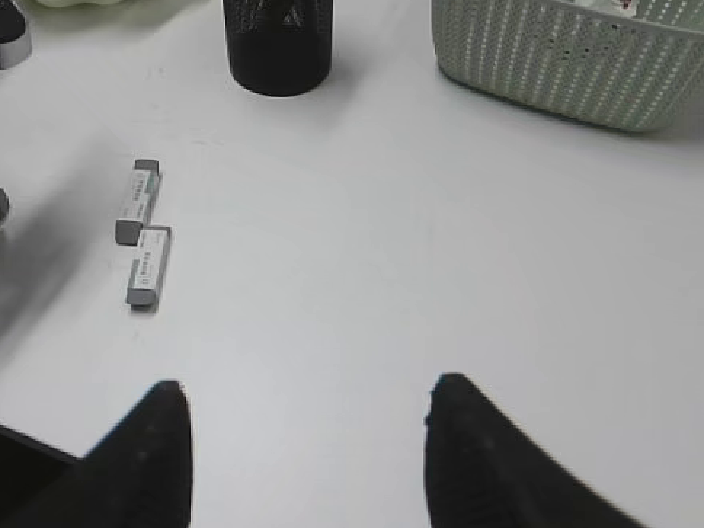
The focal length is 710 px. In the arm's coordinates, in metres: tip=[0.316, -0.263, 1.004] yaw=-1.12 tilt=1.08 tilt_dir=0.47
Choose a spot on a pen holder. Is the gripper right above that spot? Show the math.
Pen holder: pixel (277, 3)
Going straight down, the gripper lands: below the image
Offset right in the image ≈ -0.021 m
Offset up in the image ≈ 0.368 m
Image right, in the arm's axes = (cos(yaw), sin(yaw)) = (cos(-1.12), sin(-1.12)) = (0.436, -0.900)
Image up, in the arm's axes = (-sin(yaw), cos(yaw)) = (0.900, 0.436)
Move = offset right × image right + offset up × image up = -0.021 × (0.436, -0.900) + 0.368 × (0.900, 0.436) = (0.322, 0.179) m
Goal = tip + move = (0.316, -0.263) + (0.322, 0.179) = (0.638, -0.084) m
Length of the move = √(0.322² + 0.179²) = 0.368 m
Lined up (within 0.02 m)? 0.368 ≥ 0.02, so no
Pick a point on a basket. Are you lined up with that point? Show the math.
Basket: pixel (512, 40)
Going straight down, the gripper lands: below the image
Offset right in the image ≈ 0.130 m
Offset up in the image ≈ 0.351 m
Image right, in the arm's axes = (cos(yaw), sin(yaw)) = (cos(-1.12), sin(-1.12)) = (0.436, -0.900)
Image up, in the arm's axes = (-sin(yaw), cos(yaw)) = (0.900, 0.436)
Move = offset right × image right + offset up × image up = 0.130 × (0.436, -0.900) + 0.351 × (0.900, 0.436) = (0.373, 0.036) m
Goal = tip + move = (0.316, -0.263) + (0.373, 0.036) = (0.689, -0.227) m
Length of the move = √(0.373² + 0.036²) = 0.375 m
Lined up (within 0.02 m)? 0.375 ≥ 0.02, so no
